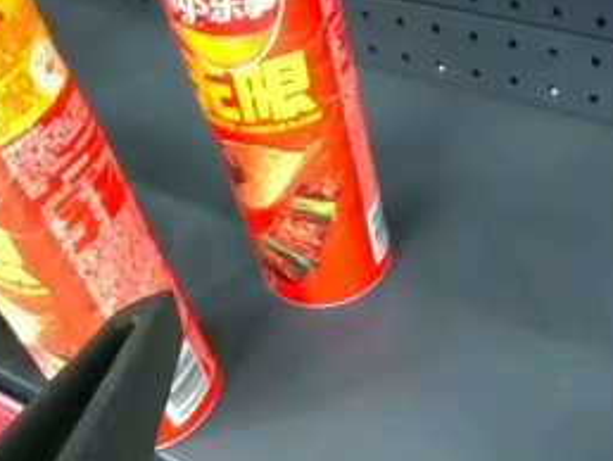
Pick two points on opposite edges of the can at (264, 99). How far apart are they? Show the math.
Real size ≈ 5.8 cm
Edge pixels: (210, 120), (352, 66)
Apparent size = √((352 − 210)² + (120 − 66)²) = 152 px
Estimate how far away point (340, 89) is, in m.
0.297
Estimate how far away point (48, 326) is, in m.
0.250
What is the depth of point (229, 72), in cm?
27.5
